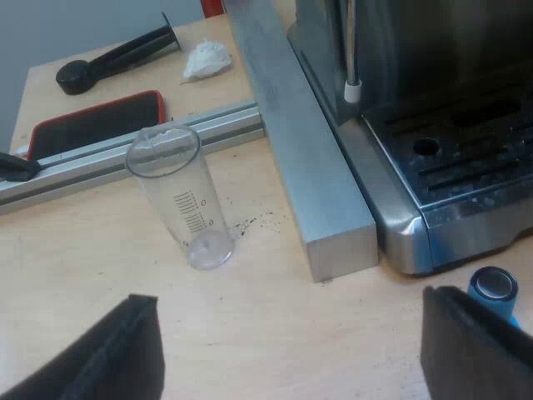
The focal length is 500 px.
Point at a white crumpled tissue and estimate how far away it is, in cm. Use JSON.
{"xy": [206, 58], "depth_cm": 59.2}
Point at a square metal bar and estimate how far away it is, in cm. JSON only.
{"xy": [308, 150], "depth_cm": 41.5}
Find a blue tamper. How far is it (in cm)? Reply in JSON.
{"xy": [493, 287], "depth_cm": 28.3}
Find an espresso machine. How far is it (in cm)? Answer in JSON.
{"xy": [450, 167], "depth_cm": 36.4}
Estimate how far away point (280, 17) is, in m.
0.618
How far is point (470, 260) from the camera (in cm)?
37.5
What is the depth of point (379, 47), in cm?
38.2
